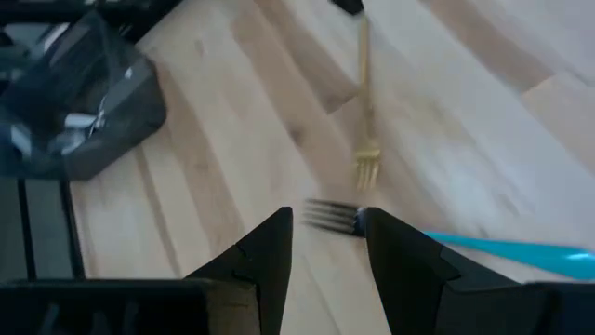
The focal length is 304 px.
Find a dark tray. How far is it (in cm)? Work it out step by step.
Position in the image: (140, 103)
Endpoints: (33, 60), (109, 164)
Size in the image = √((109 − 33)² + (164 − 60)²) = 129 px
Actual size ≈ 16.6 cm
Depth = focal length × actual size ÷ size in the image = 304 × 16.6 ÷ 129 = 39.1 cm
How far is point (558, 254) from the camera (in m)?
0.20
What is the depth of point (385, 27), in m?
0.29
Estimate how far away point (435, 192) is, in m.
0.24
